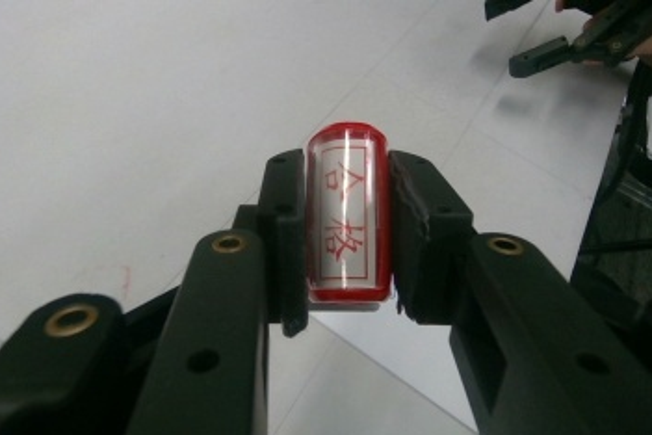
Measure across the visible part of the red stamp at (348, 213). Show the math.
True size ≈ 4.8 cm
Endpoints: (348, 123), (348, 307)
Apparent size = 307 - 123 = 184 px
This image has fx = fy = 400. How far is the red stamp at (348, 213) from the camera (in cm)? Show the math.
Distance = focal length * true size / apparent size = 400 * 4.8 / 184 = 10.4 cm
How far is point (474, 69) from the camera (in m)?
0.359
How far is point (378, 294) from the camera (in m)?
0.102
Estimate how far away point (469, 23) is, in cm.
39.5
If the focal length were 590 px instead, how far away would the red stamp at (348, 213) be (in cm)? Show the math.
Distance = focal length * true size / apparent size = 590 * 4.8 / 184 = 15.4 cm
